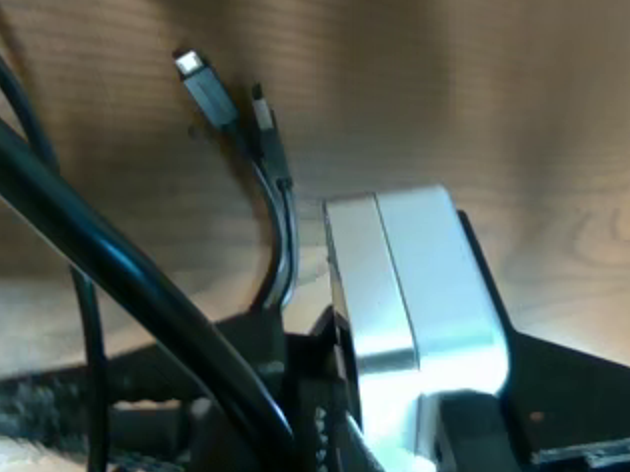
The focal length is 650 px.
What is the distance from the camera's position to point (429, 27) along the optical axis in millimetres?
286

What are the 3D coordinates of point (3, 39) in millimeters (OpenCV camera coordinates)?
(-81, -51, 163)

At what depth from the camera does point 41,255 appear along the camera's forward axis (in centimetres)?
19.5

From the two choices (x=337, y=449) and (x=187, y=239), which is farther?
(x=187, y=239)

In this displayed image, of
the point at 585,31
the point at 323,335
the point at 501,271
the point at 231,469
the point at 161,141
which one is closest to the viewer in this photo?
the point at 231,469

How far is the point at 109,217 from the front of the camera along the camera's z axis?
0.680ft

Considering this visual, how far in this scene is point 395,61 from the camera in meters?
0.278

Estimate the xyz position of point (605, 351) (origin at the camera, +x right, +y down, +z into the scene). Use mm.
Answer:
(315, 125, 723)

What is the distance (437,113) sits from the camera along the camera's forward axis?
0.316 meters

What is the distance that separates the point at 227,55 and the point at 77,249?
15.8 cm

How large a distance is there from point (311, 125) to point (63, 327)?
0.391ft

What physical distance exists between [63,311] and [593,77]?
365 millimetres

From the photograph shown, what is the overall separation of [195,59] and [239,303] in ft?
0.344

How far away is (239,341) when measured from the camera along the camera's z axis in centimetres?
15.8

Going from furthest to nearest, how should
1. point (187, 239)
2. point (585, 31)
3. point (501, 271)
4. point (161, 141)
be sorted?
point (501, 271) > point (585, 31) > point (187, 239) > point (161, 141)

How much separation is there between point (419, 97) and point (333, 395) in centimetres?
18.4

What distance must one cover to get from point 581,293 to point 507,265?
6.85 inches

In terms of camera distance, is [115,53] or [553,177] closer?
[115,53]

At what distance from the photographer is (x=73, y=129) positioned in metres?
0.186

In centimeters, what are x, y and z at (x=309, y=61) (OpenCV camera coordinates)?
(-0.2, -6.6, 24.3)

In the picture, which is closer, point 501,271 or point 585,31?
point 585,31

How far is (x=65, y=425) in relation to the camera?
0.163 m

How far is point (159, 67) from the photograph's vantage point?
0.199m
